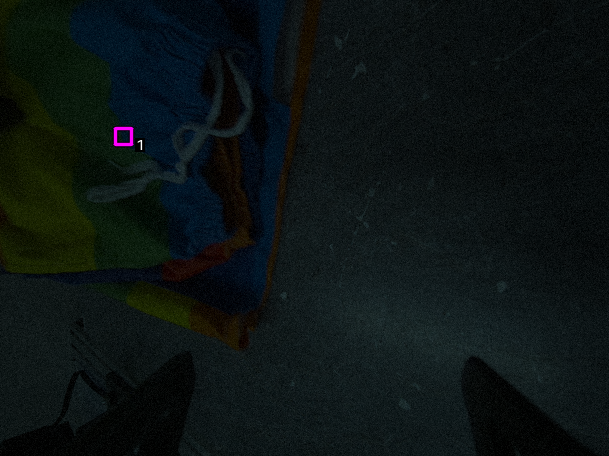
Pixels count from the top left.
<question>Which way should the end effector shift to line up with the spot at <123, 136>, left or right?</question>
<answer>Left.</answer>
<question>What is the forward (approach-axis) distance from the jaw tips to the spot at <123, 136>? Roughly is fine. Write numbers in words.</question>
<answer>One hundred forty millimetres.</answer>
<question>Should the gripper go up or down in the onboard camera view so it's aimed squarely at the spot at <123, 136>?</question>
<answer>Up.</answer>
